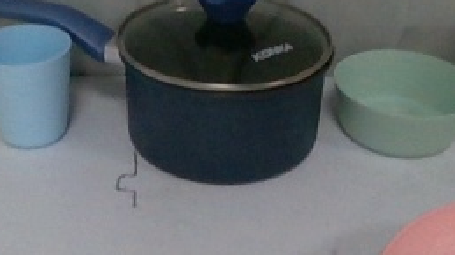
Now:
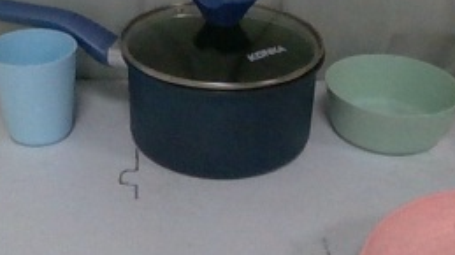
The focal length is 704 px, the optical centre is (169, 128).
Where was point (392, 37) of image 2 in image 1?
[404, 32]
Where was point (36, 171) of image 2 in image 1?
[28, 176]
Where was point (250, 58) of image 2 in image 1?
[255, 58]
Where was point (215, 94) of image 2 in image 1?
[217, 96]
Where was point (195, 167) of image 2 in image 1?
[197, 173]
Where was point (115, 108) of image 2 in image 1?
[112, 106]
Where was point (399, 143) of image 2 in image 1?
[412, 145]
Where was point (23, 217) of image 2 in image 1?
[15, 227]
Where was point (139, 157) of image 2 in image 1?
[138, 160]
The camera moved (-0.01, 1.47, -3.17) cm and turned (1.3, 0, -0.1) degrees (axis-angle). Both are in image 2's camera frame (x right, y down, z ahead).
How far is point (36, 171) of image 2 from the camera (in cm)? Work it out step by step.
In image 1: (28, 176)
Lens distortion: small
With the camera's turn undone = (28, 176) rotated by (-1.3, 0, 0.1) degrees = (28, 192)
Parallax in y = 192 − 171 = 21 px
Pixels from centre = 192 − 128 = 64 px
Depth = (focal length × move down − pixels from centre × move ahead) ÷ parallax = (704 × 1.47 − 64 × (-3.17)) ÷ 21 = (1034.88 − (-202.88)) ÷ 21 = 1237.76 ÷ 21 = 58.9 cm
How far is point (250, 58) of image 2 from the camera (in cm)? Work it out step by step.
In image 1: (255, 58)
Lens distortion: small
With the camera's turn undone = (255, 58) rotated by (-1.3, 0, 0.1) degrees = (255, 74)
Parallax in y = 74 − 58 = 16 px
Pixels from centre = 74 − 128 = -54 px
Depth = (focal length × move down − pixels from centre × move ahead) ÷ parallax = (704 × 1.47 − (-54) × (-3.17)) ÷ 16 = (1034.88 − 171.18) ÷ 16 = 863.7 ÷ 16 = 54.0 cm
